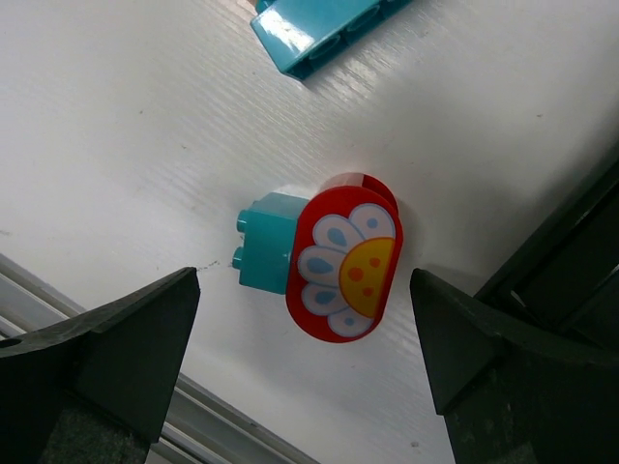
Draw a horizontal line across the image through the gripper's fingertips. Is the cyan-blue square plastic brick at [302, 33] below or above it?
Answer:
The cyan-blue square plastic brick at [302, 33] appears above the gripper's fingertips in the image.
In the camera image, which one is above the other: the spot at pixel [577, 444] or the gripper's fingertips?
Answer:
In the camera image, the gripper's fingertips are above the spot at pixel [577, 444].
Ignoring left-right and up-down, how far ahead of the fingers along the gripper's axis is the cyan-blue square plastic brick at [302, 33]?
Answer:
Still 4.2 centimeters.
